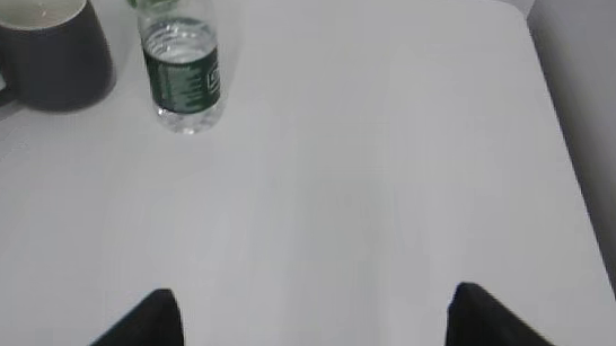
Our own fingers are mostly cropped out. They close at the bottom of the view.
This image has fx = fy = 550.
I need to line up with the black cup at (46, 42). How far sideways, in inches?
7.7 in left

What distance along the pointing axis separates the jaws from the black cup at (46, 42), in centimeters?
34.0 cm

